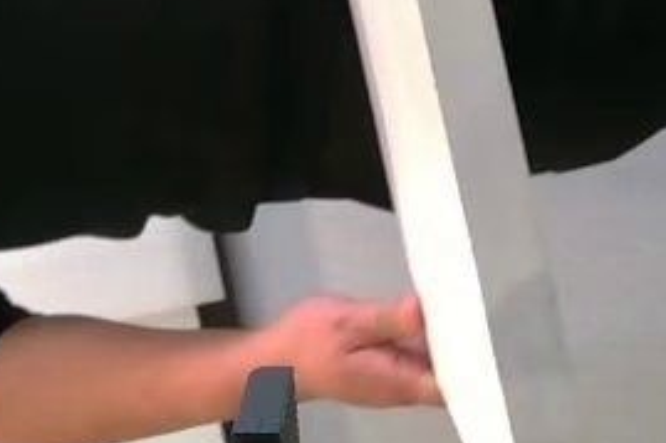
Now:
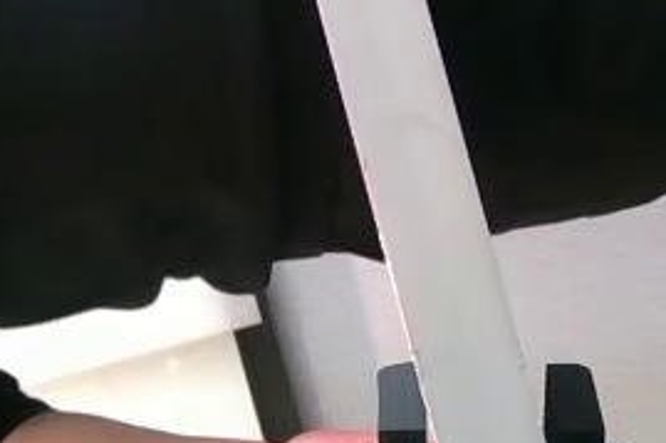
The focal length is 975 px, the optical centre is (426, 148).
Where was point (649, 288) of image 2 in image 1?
[601, 286]
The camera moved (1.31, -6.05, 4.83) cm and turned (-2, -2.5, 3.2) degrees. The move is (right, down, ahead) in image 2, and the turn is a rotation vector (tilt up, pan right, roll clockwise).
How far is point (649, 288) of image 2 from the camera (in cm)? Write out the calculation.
Match in image 1: (601, 286)
Lens distortion: small
Corrected for the turn = (601, 286) rotated by (2, 2.5, -3.2) degrees = (651, 241)
Disparity in y = 241 - 288 = -47 px
Pixels from centre = 241 - 148 = 93 px
Depth = (focal length * move down - pixels from centre * move ahead) / disparity = (975 * (-6.05) - 93 * 4.83) / (-47) = (-5898.75 - 449.19) / (-47) = -6347.94 / (-47) = 135.1 cm
